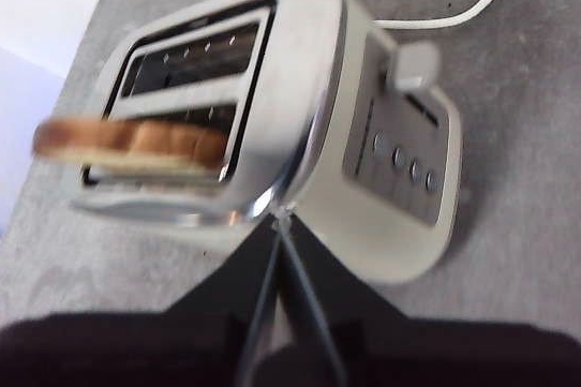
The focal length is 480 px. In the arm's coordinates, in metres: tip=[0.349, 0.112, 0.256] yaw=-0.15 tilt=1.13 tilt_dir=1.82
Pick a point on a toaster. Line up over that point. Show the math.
Toaster: at (339, 122)
Where the gripper would land: (540, 357)
Gap right in the image ≈ -0.024 m
Gap up in the image ≈ 0.084 m
Image right, in the arm's axes = (cos(yaw), sin(yaw)) = (cos(-0.15), sin(-0.15)) = (0.989, -0.149)
Image up, in the arm's axes = (-sin(yaw), cos(yaw)) = (0.149, 0.989)
Move = gap right × image right + gap up × image up = -0.024 × (0.989, -0.149) + 0.084 × (0.149, 0.989) = (-0.011, 0.087) m
Goal = tip + move = (0.349, 0.112) + (-0.011, 0.087) = (0.338, 0.199) m
Distance to move = √((-0.011)² + 0.087²) = 0.088 m
Lined up to begin with (within 0.02 m)? 0.088 ≥ 0.02, so no
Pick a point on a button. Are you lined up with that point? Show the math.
Button: at (415, 168)
Where the gripper would land: (540, 357)
Gap right in the image ≈ -0.020 m
Gap up in the image ≈ 0.092 m
Image right, in the arm's axes = (cos(yaw), sin(yaw)) = (cos(-0.15), sin(-0.15)) = (0.989, -0.149)
Image up, in the arm's axes = (-sin(yaw), cos(yaw)) = (0.149, 0.989)
Move = gap right × image right + gap up × image up = -0.020 × (0.989, -0.149) + 0.092 × (0.149, 0.989) = (-0.006, 0.094) m
Goal = tip + move = (0.349, 0.112) + (-0.006, 0.094) = (0.343, 0.206) m
Distance to move = √((-0.006)² + 0.094²) = 0.094 m
Lined up (within 0.02 m)? 0.094 ≥ 0.02, so no
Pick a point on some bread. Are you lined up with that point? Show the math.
Bread: at (120, 146)
Where the gripper would land: (540, 357)
Gap right in the image ≈ -0.117 m
Gap up in the image ≈ 0.077 m
Image right, in the arm's axes = (cos(yaw), sin(yaw)) = (cos(-0.15), sin(-0.15)) = (0.989, -0.149)
Image up, in the arm's axes = (-sin(yaw), cos(yaw)) = (0.149, 0.989)
Move = gap right × image right + gap up × image up = -0.117 × (0.989, -0.149) + 0.077 × (0.149, 0.989) = (-0.104, 0.094) m
Goal = tip + move = (0.349, 0.112) + (-0.104, 0.094) = (0.245, 0.206) m
Distance to move = √((-0.104)² + 0.094²) = 0.140 m
Lined up (within 0.02 m)? 0.140 ≥ 0.02, so no
